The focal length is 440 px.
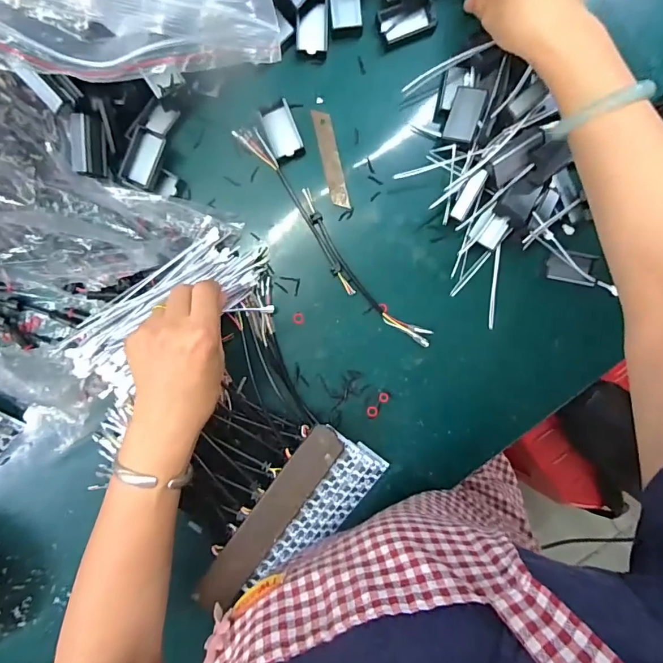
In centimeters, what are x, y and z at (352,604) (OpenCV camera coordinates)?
(1.2, 15.8, 25.3)

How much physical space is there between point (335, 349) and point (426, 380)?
9.9 centimetres

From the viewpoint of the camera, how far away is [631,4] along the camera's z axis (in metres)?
0.444

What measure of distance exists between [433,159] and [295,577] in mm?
379

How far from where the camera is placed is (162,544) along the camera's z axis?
0.348 m

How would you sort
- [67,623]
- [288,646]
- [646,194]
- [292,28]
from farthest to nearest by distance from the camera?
[292,28], [67,623], [646,194], [288,646]

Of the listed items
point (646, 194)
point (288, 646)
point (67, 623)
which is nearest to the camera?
point (288, 646)

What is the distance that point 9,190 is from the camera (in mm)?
339

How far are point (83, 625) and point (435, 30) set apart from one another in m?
0.592

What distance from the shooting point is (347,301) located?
0.442 metres

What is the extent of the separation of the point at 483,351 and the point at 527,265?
0.313 ft

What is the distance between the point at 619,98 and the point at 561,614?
331mm

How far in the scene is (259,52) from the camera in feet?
0.734

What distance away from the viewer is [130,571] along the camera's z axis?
326 mm

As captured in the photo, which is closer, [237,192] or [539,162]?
[539,162]

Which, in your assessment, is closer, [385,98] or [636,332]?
[636,332]

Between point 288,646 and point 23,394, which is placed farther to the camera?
point 23,394

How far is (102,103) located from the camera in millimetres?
387

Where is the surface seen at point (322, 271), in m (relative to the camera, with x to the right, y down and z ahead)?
(-0.009, -0.061, 0.440)

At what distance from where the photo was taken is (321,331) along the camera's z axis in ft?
1.456

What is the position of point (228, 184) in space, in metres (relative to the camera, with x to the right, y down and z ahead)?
(-0.103, -0.146, 0.435)

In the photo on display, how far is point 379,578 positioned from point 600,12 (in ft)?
1.886

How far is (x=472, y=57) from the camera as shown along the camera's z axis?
1.310 ft
